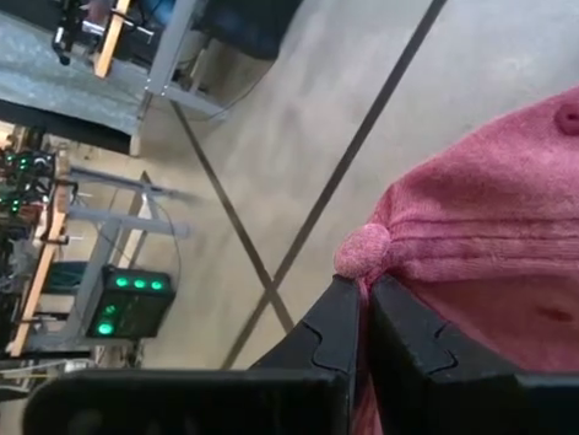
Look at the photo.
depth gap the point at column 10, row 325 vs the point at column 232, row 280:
1.6 ft
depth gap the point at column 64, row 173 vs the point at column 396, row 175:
4.2 ft
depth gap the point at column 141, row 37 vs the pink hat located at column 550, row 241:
7.4 ft
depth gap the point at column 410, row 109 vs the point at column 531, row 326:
4.5 ft
